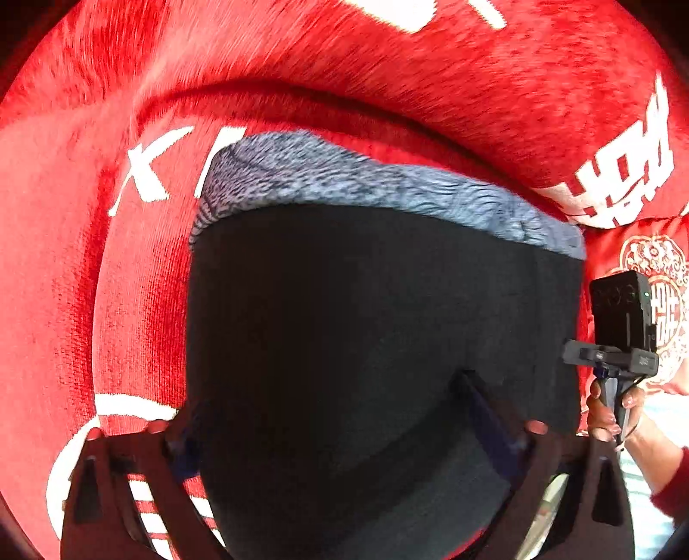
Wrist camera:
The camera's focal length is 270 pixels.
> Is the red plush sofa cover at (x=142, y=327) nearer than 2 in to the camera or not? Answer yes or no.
No
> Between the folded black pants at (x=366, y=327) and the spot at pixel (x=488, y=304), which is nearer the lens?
The folded black pants at (x=366, y=327)
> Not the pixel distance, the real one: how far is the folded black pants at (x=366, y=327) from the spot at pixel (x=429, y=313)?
1.4 in
